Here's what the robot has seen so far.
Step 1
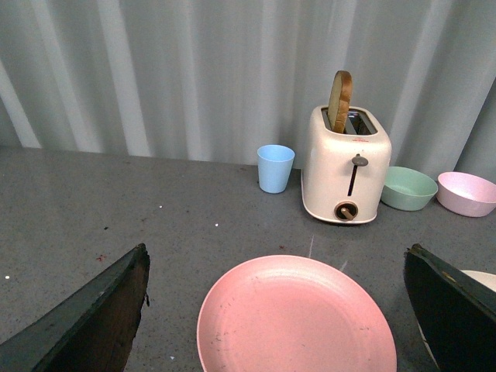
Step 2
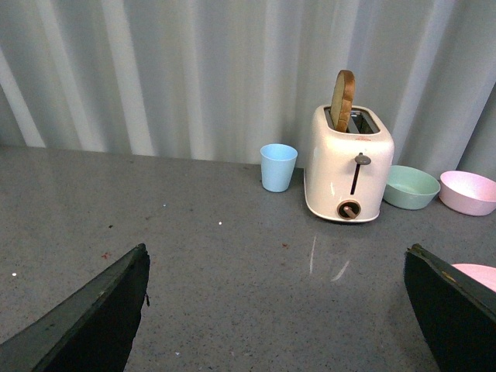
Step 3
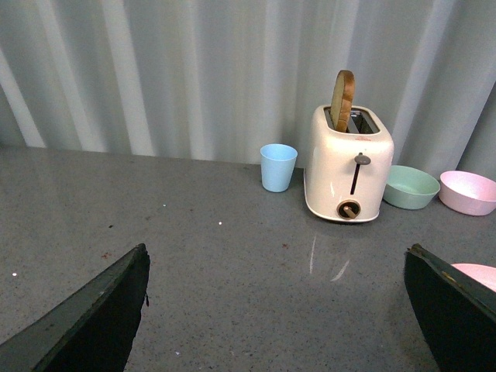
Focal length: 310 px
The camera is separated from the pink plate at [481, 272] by 43.3 centimetres.
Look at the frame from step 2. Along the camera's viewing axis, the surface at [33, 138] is 79.9 centimetres out.
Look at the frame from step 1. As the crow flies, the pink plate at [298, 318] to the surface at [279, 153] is 36.9 centimetres.
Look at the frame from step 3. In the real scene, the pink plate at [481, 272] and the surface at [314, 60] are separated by 48.5 centimetres, point to point.
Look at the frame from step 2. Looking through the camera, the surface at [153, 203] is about 60.7 centimetres away.
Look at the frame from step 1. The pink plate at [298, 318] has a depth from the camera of 39.8 centimetres.
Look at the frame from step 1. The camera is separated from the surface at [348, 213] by 52.7 centimetres.
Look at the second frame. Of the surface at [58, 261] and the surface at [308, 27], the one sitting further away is the surface at [308, 27].
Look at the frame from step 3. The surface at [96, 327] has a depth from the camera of 6.9 centimetres.
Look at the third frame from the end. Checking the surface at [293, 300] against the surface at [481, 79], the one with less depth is the surface at [293, 300].
